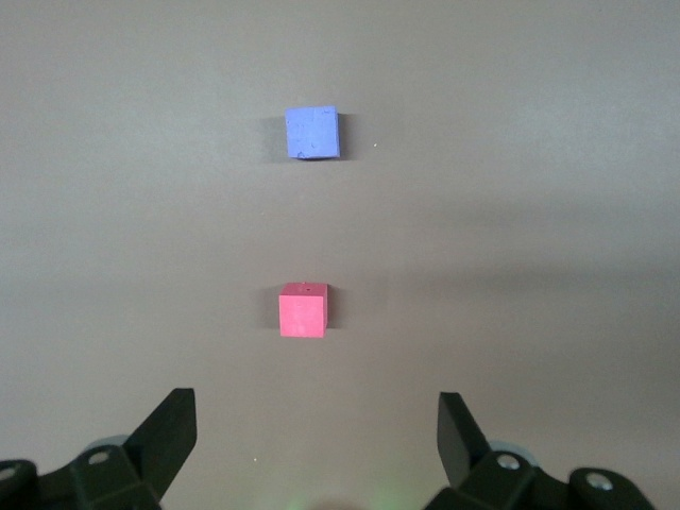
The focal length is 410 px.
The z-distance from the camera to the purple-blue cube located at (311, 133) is 49.8 cm.
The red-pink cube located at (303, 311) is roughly 6.6 cm across.
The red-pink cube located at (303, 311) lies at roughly 55.1 cm from the camera.
